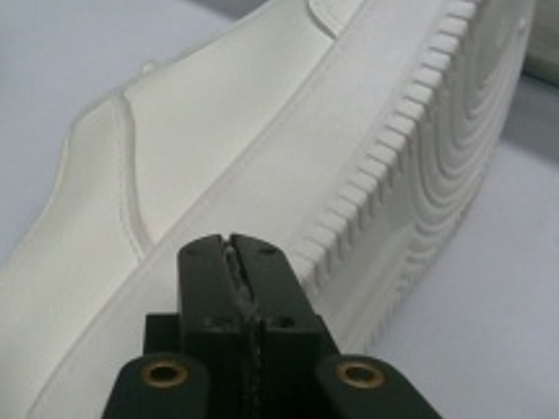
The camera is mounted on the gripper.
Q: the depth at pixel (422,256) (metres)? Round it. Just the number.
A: 0.20
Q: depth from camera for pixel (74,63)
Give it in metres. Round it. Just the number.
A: 0.32
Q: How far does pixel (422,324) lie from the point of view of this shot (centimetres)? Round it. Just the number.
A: 21
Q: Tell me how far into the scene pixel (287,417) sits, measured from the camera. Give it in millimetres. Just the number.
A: 77
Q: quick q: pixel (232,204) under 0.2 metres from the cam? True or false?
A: True
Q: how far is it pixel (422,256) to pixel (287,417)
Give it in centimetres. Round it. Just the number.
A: 14
